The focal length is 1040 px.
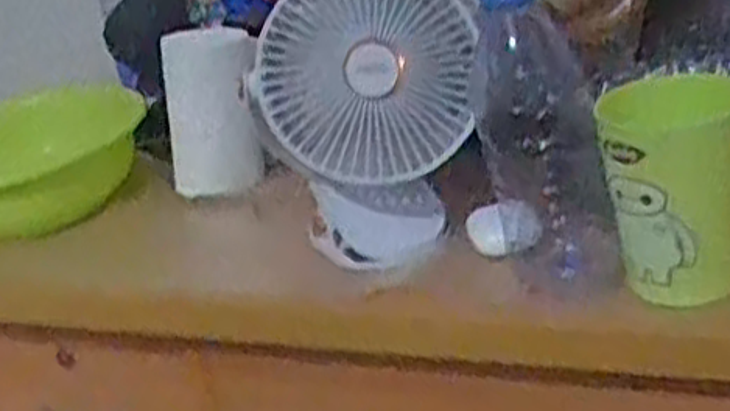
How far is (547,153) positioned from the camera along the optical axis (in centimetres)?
61.7

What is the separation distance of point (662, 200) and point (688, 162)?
43mm

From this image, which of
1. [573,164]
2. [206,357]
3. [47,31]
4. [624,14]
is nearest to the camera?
[573,164]

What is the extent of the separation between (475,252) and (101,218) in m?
0.362

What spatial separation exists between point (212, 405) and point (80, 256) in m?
0.167

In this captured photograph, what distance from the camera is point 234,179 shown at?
868 millimetres

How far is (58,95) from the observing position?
103.3 cm

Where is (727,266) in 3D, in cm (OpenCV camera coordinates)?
(21.2, 3.6, 60.8)

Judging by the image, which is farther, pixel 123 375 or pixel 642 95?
pixel 123 375

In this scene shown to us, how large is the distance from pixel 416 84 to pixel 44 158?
1.735 feet

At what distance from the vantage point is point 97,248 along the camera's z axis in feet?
2.867

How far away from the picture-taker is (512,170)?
2.110 feet

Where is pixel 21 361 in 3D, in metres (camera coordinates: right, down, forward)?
(-0.317, 0.144, 0.962)

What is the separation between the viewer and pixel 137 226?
88.0 cm

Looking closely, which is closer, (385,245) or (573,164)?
(573,164)

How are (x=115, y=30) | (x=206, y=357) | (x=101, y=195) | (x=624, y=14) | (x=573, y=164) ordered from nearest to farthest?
(x=573, y=164)
(x=624, y=14)
(x=206, y=357)
(x=101, y=195)
(x=115, y=30)

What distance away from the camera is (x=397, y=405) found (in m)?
0.772

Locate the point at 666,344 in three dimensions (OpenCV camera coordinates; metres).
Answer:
(0.176, 0.081, 0.608)

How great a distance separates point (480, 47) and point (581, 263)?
14.6 cm

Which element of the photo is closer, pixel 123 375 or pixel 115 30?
pixel 123 375

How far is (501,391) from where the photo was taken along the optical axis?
71.2 cm

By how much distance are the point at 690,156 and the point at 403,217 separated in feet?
0.699

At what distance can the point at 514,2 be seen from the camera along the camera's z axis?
1.875 feet
